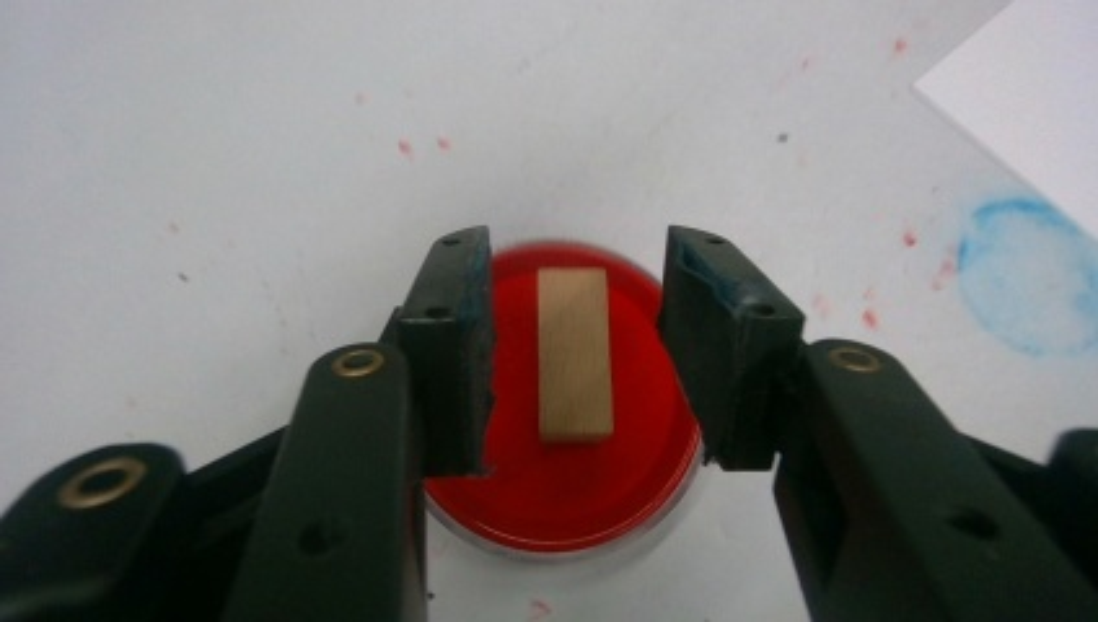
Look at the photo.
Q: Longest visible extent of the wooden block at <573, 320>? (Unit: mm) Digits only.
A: 42
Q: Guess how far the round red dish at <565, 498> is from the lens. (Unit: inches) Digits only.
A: 5.2
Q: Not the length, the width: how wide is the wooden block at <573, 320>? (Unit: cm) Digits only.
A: 1.7
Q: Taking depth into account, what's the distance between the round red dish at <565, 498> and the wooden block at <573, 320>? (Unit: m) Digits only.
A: 0.042
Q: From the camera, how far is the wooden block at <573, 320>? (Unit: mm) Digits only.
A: 137
